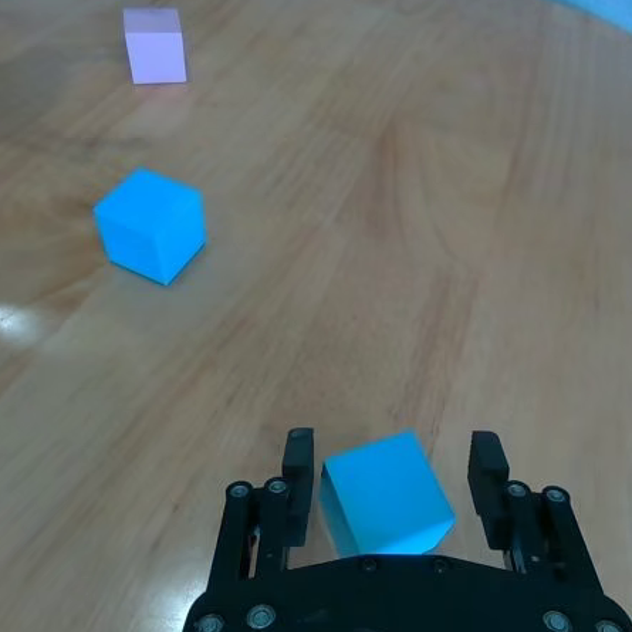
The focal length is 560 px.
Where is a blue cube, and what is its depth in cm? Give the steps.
Location: (149, 219)
Opposite edges: (100, 201), (201, 247)
Apparent span = sqrt((201 - 100)^2 + (247 - 201)^2) = 111 px
Physical span: about 4.4 cm
Depth = focal length * physical span / apparent span = 560 * 4.4 / 111 = 22.2 cm
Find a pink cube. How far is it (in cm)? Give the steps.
Location: (152, 33)
Opposite edges: (150, 9), (159, 82)
Apparent span = sqrt((159 - 150)^2 + (82 - 9)^2) = 74 px
Physical span: about 4.1 cm
Depth = focal length * physical span / apparent span = 560 * 4.1 / 74 = 31.0 cm
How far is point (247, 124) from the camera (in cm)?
31.6
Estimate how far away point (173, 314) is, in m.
0.229
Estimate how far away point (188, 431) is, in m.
0.198
